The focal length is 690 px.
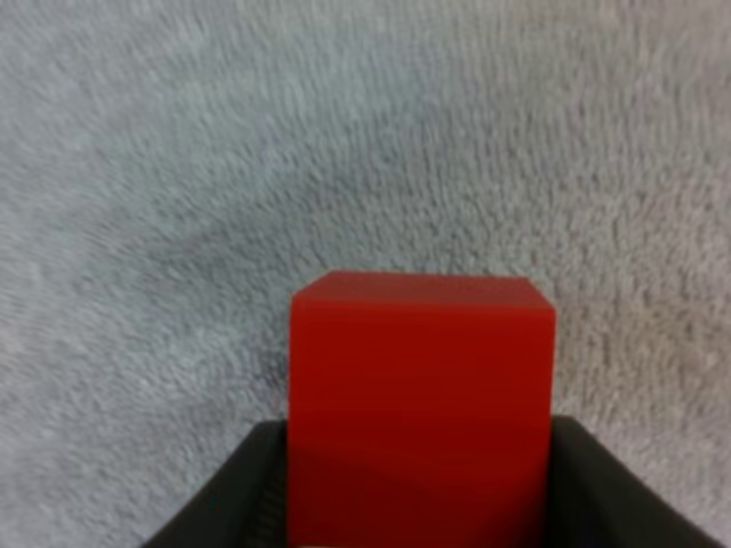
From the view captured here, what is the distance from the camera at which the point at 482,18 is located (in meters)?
0.14

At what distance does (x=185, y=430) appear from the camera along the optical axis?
0.546 feet

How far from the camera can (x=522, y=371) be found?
0.345ft

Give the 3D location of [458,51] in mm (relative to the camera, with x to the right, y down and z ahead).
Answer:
(18, -49, 146)

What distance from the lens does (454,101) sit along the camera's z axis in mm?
149

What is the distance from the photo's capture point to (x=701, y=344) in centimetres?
15.9

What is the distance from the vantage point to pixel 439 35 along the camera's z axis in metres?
0.15

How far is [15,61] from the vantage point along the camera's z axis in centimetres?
14.9

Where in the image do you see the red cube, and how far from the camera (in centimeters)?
(422, 400), 10.6 centimeters

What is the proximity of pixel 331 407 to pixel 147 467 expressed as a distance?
8.2cm

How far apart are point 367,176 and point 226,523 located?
0.09 metres

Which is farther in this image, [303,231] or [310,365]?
[303,231]

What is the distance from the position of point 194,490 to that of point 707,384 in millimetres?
123

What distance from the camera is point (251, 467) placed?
0.10 metres

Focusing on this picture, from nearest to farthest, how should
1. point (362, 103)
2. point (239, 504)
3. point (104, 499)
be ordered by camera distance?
point (239, 504), point (362, 103), point (104, 499)

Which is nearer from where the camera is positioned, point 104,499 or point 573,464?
point 573,464

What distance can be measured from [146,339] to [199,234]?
1.11 inches

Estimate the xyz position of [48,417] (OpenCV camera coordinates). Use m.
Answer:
(-0.077, 0.032, 0.167)
